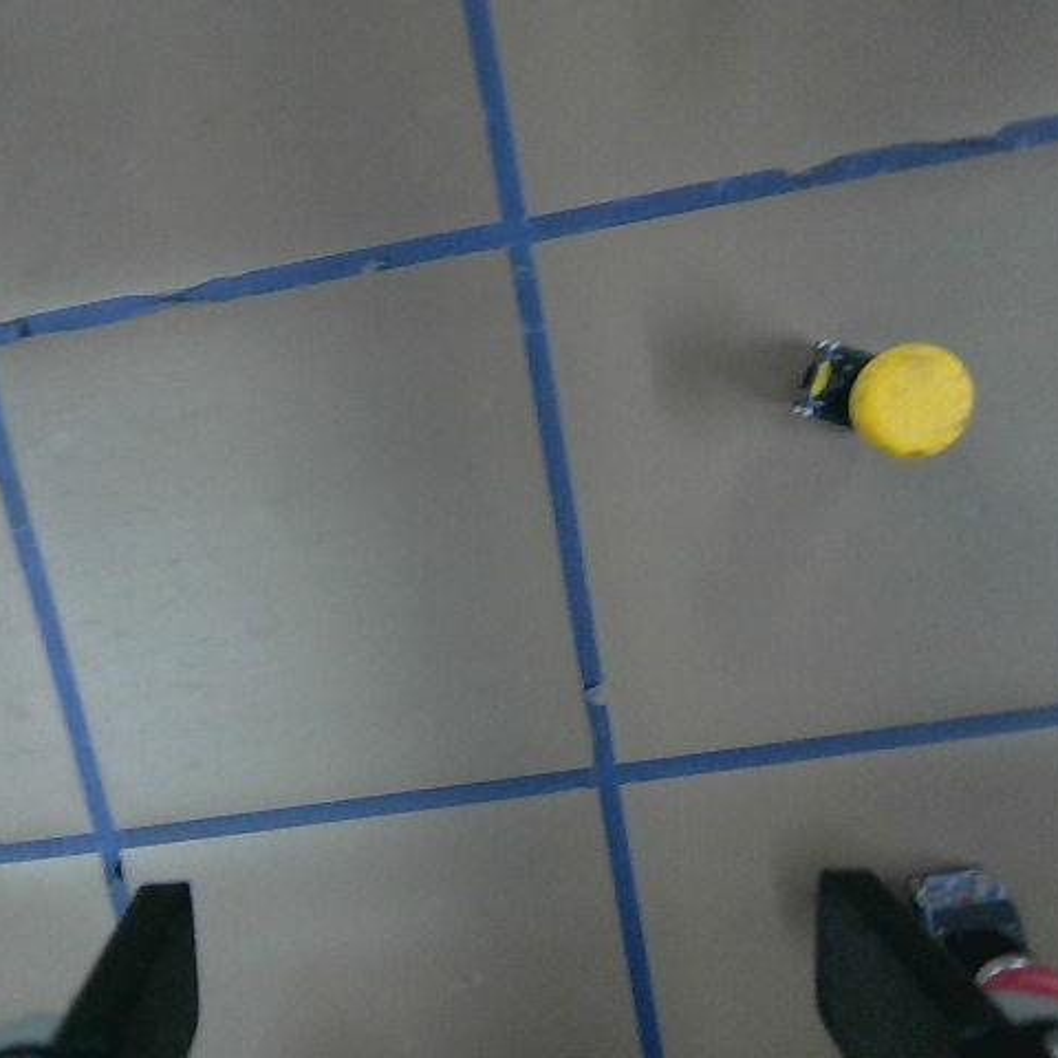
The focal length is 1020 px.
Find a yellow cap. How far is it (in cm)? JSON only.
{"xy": [911, 397], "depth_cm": 33.5}
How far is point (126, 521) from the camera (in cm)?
45.2
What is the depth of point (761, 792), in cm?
45.4
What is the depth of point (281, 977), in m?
0.498
